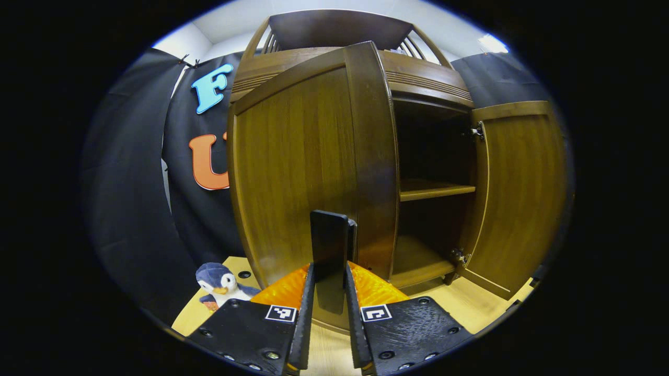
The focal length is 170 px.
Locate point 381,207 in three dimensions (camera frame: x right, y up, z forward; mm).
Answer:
(36, -15, 118)

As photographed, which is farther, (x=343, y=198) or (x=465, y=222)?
(x=465, y=222)

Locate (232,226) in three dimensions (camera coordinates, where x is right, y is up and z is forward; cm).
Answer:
(-45.8, -19.4, 64.9)

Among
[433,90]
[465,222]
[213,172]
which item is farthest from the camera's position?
[213,172]

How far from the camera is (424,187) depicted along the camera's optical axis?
32.4cm

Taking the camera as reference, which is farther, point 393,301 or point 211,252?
point 211,252

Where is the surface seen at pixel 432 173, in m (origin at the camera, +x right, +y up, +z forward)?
(0.307, 0.054, 0.448)

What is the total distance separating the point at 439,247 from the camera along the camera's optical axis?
1.422 feet

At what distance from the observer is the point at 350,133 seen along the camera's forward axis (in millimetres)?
120

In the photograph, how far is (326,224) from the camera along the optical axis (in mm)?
108

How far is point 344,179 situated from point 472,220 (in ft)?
1.226

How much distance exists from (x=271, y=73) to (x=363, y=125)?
0.247 metres

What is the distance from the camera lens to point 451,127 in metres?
0.328

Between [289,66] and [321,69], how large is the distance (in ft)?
0.587

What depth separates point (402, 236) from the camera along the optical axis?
0.599 m

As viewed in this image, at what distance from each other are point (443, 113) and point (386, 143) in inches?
12.73

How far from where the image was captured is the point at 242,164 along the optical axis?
8.86 inches

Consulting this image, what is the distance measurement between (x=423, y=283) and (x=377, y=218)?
1.676 ft

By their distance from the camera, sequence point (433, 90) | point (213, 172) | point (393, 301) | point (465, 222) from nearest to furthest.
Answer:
point (393, 301) < point (433, 90) < point (465, 222) < point (213, 172)

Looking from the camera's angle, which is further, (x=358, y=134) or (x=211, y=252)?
(x=211, y=252)

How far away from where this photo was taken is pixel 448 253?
38.3cm

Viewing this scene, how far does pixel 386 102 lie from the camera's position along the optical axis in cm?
9.7

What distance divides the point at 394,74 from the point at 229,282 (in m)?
0.597
